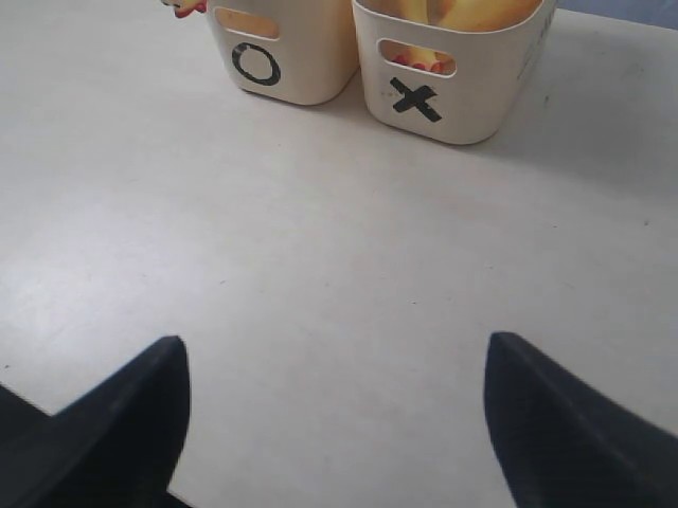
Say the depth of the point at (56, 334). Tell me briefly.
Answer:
46.8cm or so.
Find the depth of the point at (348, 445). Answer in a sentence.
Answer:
The point at (348, 445) sits about 39.2cm away.
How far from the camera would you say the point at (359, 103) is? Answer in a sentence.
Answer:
I'd say 60.9cm.
